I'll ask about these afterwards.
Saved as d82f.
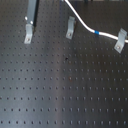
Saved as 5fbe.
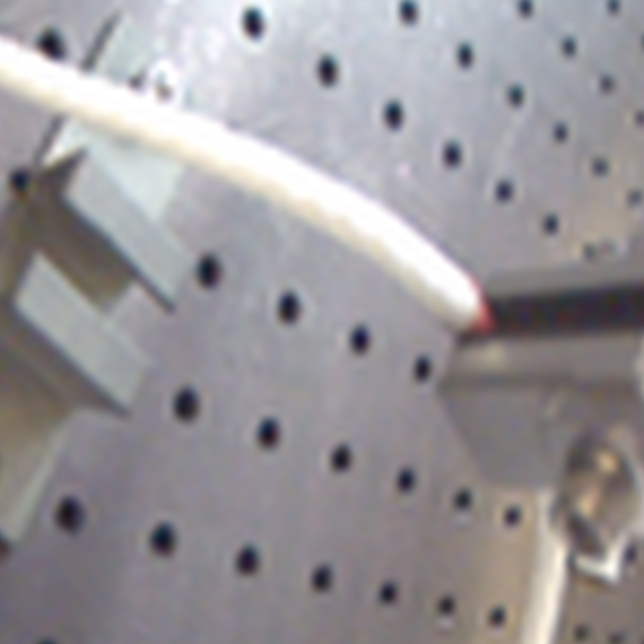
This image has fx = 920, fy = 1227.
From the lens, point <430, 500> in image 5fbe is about 0.266 m away.
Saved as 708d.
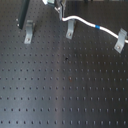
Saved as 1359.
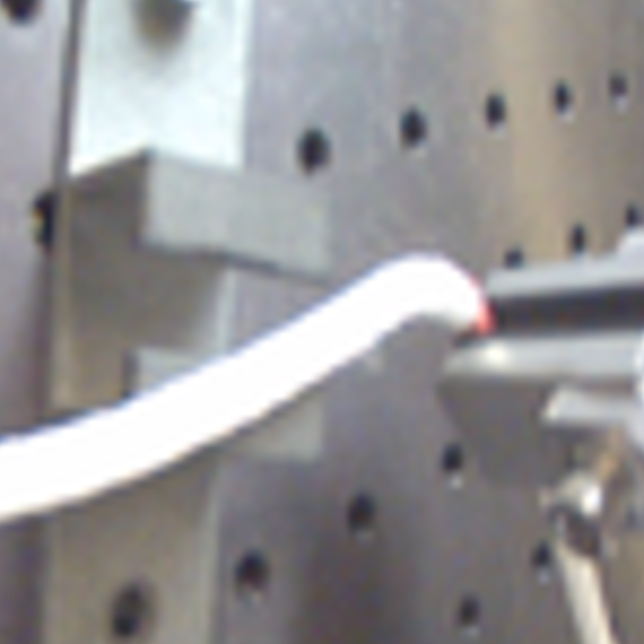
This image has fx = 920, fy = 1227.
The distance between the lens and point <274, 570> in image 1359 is 0.152 m.
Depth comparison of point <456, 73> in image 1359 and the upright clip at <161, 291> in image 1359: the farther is point <456, 73> in image 1359.
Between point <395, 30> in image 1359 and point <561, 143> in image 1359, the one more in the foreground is point <395, 30> in image 1359.
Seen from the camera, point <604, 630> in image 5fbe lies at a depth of 0.326 m.
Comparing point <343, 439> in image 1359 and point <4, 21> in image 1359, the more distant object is point <343, 439> in image 1359.
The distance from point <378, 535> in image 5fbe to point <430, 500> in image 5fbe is 0.021 m.
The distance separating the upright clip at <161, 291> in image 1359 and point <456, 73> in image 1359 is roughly 0.077 m.
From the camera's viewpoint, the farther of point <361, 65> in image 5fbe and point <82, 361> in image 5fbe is point <361, 65> in image 5fbe.
